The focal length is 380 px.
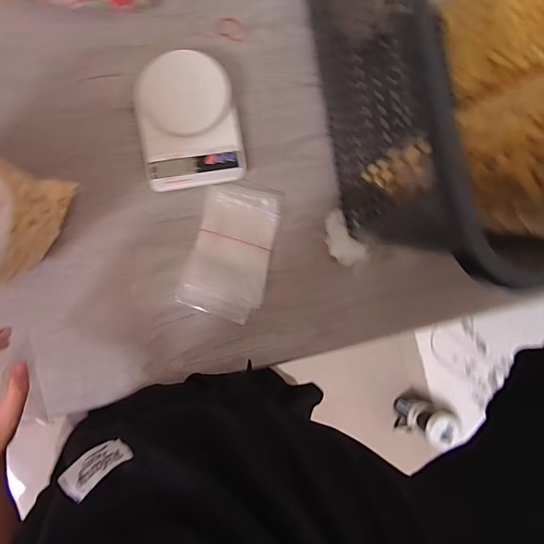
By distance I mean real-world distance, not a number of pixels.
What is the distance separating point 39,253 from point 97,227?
0.080 metres

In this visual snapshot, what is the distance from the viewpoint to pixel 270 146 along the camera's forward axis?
1.677 ft

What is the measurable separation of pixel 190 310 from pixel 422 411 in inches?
39.65

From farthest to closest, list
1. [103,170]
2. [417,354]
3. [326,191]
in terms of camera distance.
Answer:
1. [417,354]
2. [326,191]
3. [103,170]

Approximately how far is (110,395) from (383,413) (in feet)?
3.622

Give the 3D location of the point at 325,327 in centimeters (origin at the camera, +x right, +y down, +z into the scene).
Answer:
(7.0, 7.4, 53.2)

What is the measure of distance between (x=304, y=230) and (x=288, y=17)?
314 mm

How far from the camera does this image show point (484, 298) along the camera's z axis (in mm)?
539

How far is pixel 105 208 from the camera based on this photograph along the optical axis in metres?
0.480

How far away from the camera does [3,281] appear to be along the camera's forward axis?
0.383 metres

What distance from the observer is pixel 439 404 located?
49.48 inches

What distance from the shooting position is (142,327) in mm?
494

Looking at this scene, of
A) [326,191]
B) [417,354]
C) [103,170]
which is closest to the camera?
[103,170]

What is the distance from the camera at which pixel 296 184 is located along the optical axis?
0.521m

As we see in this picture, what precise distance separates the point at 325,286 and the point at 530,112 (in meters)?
0.288

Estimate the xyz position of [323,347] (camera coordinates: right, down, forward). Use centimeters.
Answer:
(6.8, 10.3, 53.7)

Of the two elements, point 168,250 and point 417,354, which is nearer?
point 168,250

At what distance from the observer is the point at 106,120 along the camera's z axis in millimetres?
484

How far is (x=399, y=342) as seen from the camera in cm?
136.7

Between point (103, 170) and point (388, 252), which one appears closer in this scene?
point (103, 170)

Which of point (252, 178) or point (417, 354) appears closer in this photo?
point (252, 178)

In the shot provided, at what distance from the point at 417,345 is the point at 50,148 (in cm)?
122.4

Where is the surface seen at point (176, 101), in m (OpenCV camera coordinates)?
(-0.130, -0.231, 0.485)
